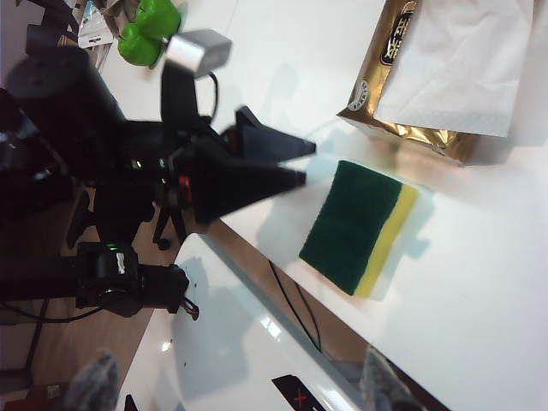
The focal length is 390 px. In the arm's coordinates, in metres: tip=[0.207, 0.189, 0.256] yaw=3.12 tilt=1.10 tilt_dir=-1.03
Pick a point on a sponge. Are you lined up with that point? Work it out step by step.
Sponge: at (366, 209)
Where the gripper would land if it went straight down: (535, 343)
Gap right in the picture ≈ -0.100 m
Gap up in the picture ≈ 0.102 m
Picture right, in the arm's axes = (cos(yaw), sin(yaw)) = (cos(3.12), sin(3.12)) = (-1.000, 0.022)
Picture up, in the arm's axes = (-sin(yaw), cos(yaw)) = (-0.022, -1.000)
Move = gap right · picture right + gap up · picture up = -0.100 · (-1.000, 0.022) + 0.102 · (-0.022, -1.000) = (0.098, -0.104) m
Target = tip + move = (0.207, 0.189) + (0.098, -0.104) = (0.305, 0.085) m
Distance to move = √(0.098² + (-0.104)²) = 0.143 m
Lined up (within 0.02 m)? 0.143 ≥ 0.02, so no
